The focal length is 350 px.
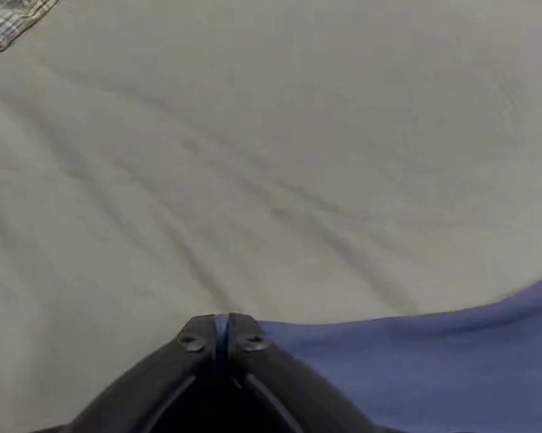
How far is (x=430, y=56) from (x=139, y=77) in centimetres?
28.9

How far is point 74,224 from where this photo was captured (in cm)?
18.7

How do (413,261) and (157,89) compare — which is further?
(157,89)

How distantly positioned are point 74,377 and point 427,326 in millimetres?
177

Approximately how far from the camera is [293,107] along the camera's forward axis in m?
0.255

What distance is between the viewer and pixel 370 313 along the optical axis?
7.16 inches

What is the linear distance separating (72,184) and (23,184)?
38 millimetres

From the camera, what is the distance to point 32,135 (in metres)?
0.216

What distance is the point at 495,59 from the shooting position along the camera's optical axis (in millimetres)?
337

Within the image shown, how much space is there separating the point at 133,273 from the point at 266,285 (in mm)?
71

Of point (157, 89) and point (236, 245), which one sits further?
point (157, 89)

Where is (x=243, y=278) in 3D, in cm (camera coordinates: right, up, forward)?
(-1.4, -3.3, 18.5)

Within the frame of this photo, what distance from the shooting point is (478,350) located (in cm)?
16.1

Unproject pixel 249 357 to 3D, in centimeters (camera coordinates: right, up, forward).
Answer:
(-0.5, -3.8, 9.0)

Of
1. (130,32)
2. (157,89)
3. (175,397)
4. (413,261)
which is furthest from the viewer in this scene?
(130,32)

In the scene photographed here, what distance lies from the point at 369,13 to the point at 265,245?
12.64 inches

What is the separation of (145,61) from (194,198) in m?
0.155

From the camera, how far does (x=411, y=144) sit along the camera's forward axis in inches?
9.76

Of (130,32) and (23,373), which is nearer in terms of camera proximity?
(23,373)

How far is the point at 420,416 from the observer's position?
143 millimetres

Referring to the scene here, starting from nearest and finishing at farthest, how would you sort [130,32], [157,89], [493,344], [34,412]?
[34,412] < [493,344] < [157,89] < [130,32]

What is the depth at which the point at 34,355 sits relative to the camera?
147mm

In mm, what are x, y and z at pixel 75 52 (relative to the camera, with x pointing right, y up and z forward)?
(-185, 155, 273)
